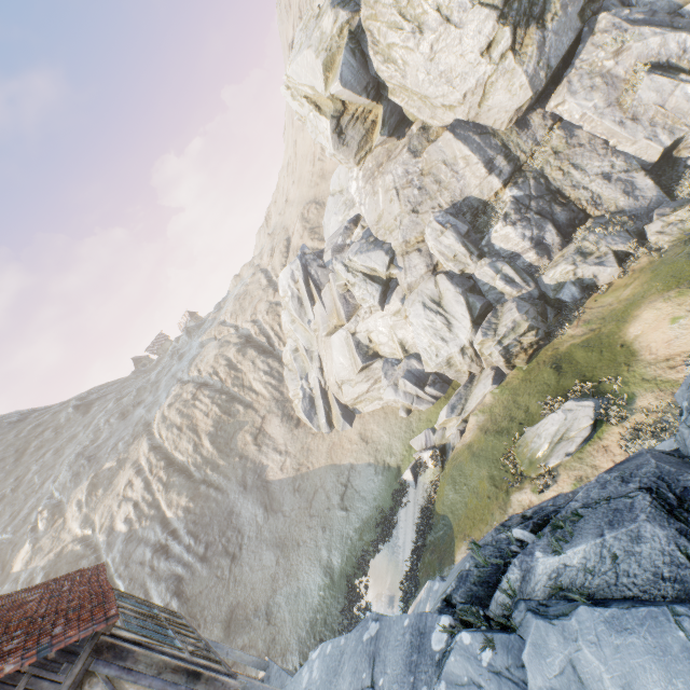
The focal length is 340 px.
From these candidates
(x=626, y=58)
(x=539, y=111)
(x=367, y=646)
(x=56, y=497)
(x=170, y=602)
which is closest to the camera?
(x=367, y=646)

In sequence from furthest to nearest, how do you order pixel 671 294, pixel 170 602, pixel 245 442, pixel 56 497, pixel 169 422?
1. pixel 56 497
2. pixel 169 422
3. pixel 245 442
4. pixel 170 602
5. pixel 671 294

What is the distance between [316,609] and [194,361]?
1646 inches

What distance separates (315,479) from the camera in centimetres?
2752

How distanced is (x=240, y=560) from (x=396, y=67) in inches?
1411

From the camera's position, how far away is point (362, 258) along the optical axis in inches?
1031

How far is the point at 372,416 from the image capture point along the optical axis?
2700cm

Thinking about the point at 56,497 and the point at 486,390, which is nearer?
the point at 486,390

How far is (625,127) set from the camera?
1695 centimetres

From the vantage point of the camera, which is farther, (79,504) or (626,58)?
(79,504)

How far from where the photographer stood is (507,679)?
3.49 metres

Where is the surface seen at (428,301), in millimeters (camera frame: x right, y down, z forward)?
(5521, -2885, 22797)

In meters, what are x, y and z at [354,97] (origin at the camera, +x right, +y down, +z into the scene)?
(0.62, -16.62, 23.17)

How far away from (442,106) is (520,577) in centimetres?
2453

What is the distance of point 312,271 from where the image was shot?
1248 inches

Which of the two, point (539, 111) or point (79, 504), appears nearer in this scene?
point (539, 111)

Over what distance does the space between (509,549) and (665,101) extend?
2182cm

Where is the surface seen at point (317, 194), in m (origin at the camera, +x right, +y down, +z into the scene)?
(-4.00, -21.88, 50.19)

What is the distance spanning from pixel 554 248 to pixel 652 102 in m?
7.26

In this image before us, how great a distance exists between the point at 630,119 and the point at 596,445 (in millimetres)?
16146

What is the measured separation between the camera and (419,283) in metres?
23.9

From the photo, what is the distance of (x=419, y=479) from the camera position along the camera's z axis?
803 inches

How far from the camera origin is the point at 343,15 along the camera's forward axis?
68.2 ft
